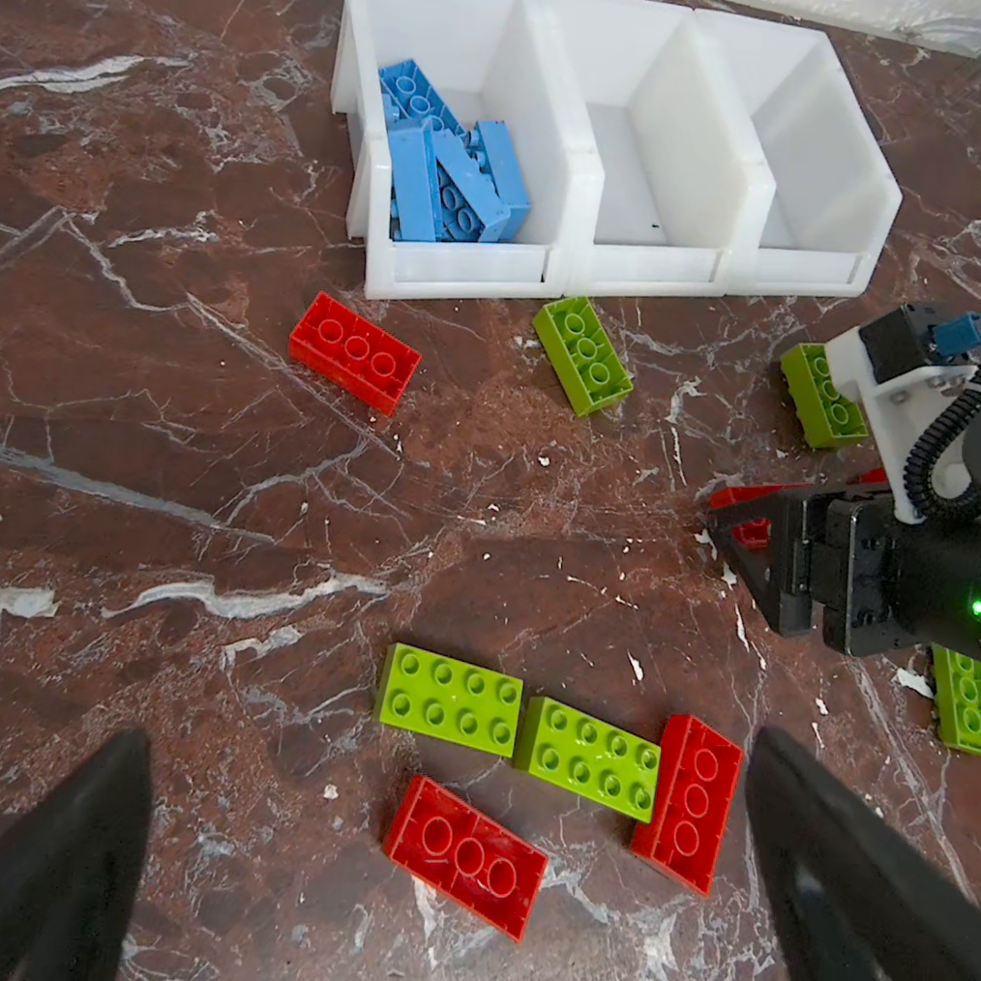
Compared to the green lego near x=570, y=750, is the red cube lego near x=344, y=346 more to the left or to the right in this photo?
a: left
b: right
a
To bring the green lego near x=570, y=750 over to the red cube lego near x=344, y=346, does the robot need to move it down or up in the image?
a: up
b: down
a
If the gripper moves 20 centimetres forward, will its fingertips overshoot the red cube lego near x=344, y=346?
a: Yes
b: No
b
Would a 10 centimetres forward shift leave the gripper's fingertips short of the green lego near x=570, y=750?
a: Yes
b: No
a
